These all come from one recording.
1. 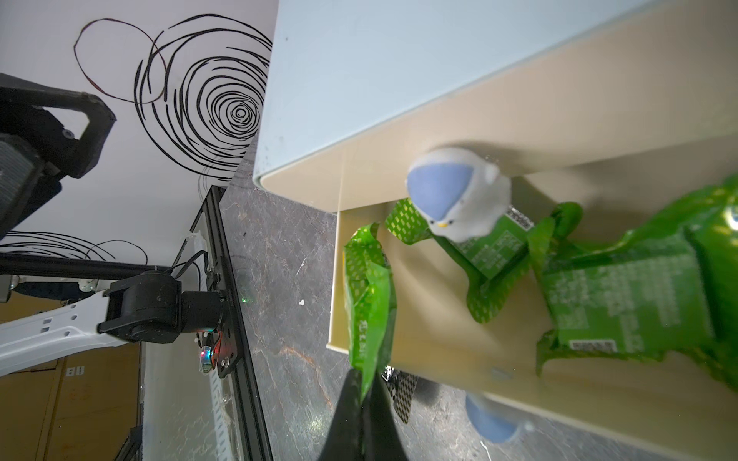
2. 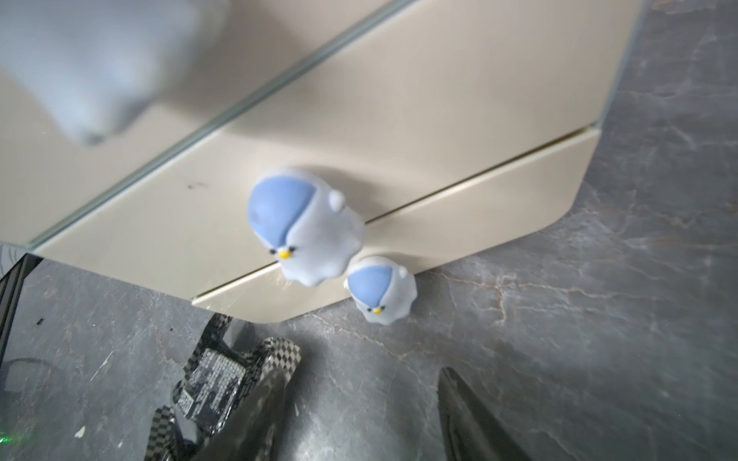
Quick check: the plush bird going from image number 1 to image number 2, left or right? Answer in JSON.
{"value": "left"}
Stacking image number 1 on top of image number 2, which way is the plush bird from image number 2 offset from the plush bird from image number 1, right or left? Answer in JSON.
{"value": "left"}
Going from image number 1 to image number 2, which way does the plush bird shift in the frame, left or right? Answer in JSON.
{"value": "left"}
